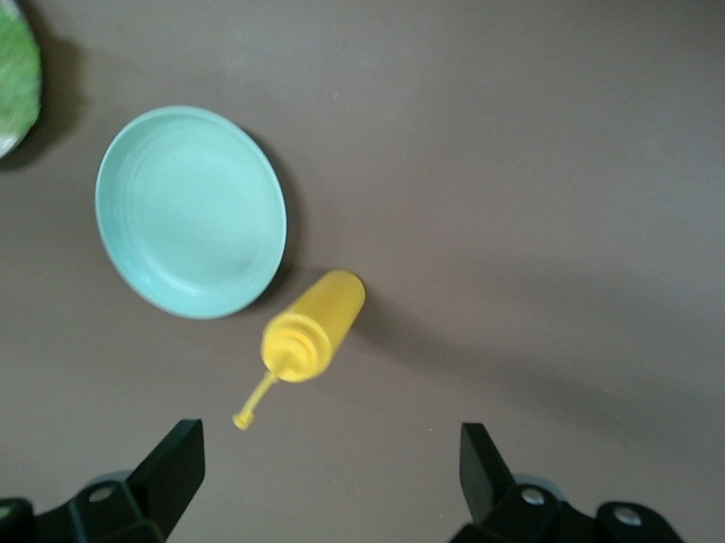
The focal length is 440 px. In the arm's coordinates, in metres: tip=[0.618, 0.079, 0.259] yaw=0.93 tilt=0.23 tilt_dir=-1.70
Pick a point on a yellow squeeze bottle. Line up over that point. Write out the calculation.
Yellow squeeze bottle: at (303, 338)
Going straight down, the gripper lands at: (406, 275)
Offset right in the picture ≈ -0.052 m
Offset up in the picture ≈ -0.010 m
Picture right, in the arm's axes = (cos(yaw), sin(yaw)) = (cos(0.93), sin(0.93)) = (0.598, 0.802)
Picture up, in the arm's axes = (-sin(yaw), cos(yaw)) = (-0.802, 0.598)
Move = offset right × picture right + offset up × picture up = -0.052 × (0.598, 0.802) + (-0.010) × (-0.802, 0.598) = (-0.023, -0.048) m
Goal = tip + move = (0.618, 0.079) + (-0.023, -0.048) = (0.595, 0.031) m
Length of the move = √((-0.023)² + (-0.048)²) = 0.053 m
Lined up before the move (within 0.02 m)? 0.053 ≥ 0.02, so no
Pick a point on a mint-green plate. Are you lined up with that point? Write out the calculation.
Mint-green plate: at (189, 203)
Going straight down, the gripper lands at: (406, 275)
Offset right in the picture ≈ -0.214 m
Offset up in the picture ≈ 0.068 m
Picture right, in the arm's axes = (cos(yaw), sin(yaw)) = (cos(0.93), sin(0.93)) = (0.598, 0.802)
Picture up, in the arm's axes = (-sin(yaw), cos(yaw)) = (-0.802, 0.598)
Move = offset right × picture right + offset up × picture up = -0.214 × (0.598, 0.802) + 0.068 × (-0.802, 0.598) = (-0.183, -0.131) m
Goal = tip + move = (0.618, 0.079) + (-0.183, -0.131) = (0.435, -0.052) m
Length of the move = √((-0.183)² + (-0.131)²) = 0.225 m
Lined up (within 0.02 m)? 0.225 ≥ 0.02, so no
